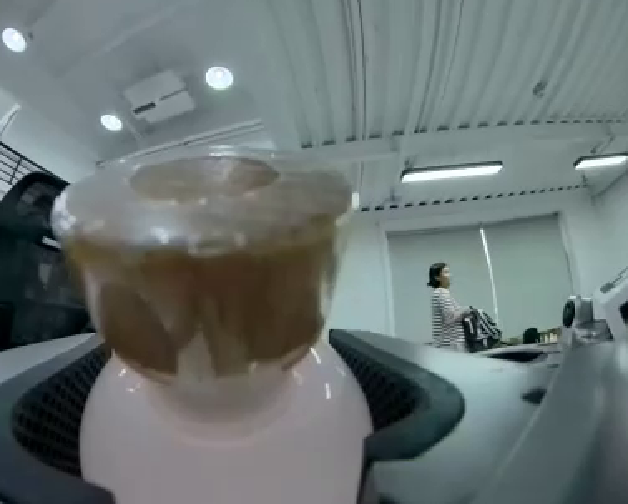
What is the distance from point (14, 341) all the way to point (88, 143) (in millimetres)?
6940

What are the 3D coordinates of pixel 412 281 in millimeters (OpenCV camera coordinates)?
(1588, 489, 4230)

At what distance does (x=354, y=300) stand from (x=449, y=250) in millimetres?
1788

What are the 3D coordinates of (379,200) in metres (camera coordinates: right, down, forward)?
(1.029, -0.767, 3.989)

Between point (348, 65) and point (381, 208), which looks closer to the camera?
point (348, 65)

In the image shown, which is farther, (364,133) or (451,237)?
(451,237)

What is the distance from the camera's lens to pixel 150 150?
4.80 m

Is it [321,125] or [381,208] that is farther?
[381,208]

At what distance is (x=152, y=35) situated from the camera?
2892 millimetres

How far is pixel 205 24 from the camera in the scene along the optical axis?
9.927 feet

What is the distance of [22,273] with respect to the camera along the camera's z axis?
38.0 cm

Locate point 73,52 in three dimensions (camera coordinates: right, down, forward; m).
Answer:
(-4.396, -3.941, 2.444)

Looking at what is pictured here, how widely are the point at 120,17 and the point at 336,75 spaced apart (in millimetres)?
4315

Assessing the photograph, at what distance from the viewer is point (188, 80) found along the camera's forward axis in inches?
159.75

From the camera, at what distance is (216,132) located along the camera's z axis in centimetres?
472.3

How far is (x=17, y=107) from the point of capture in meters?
2.30

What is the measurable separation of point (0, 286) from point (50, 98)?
6417 millimetres

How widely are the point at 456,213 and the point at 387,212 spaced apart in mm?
1142

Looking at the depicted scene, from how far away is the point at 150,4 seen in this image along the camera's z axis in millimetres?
2343

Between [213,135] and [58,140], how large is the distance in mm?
3897

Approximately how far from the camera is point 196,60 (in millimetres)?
3674
